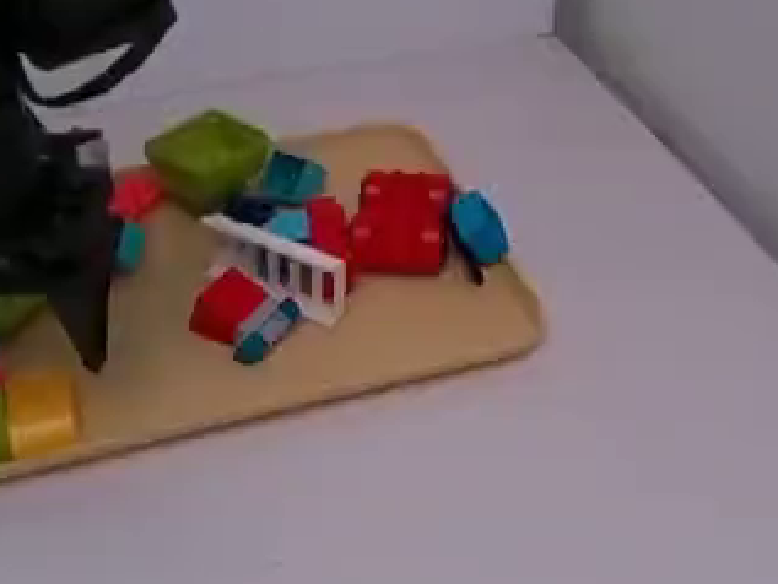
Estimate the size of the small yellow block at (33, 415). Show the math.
Actual span ≈ 3.4 cm
Edges: (7, 417), (76, 413)
Apparent span = √((76 − 7)² + (417 − 413)²) = 69 px
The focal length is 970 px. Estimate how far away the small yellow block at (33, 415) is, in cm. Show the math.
Depth = focal length × actual span ÷ apparent span = 970 × 3.4 ÷ 69 = 47.8 cm
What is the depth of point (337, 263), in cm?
55.4
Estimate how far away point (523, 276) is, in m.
0.59
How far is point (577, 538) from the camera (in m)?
0.45
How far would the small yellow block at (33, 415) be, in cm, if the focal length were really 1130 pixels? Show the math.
Depth = focal length × actual span ÷ apparent span = 1130 × 3.4 ÷ 69 = 55.7 cm
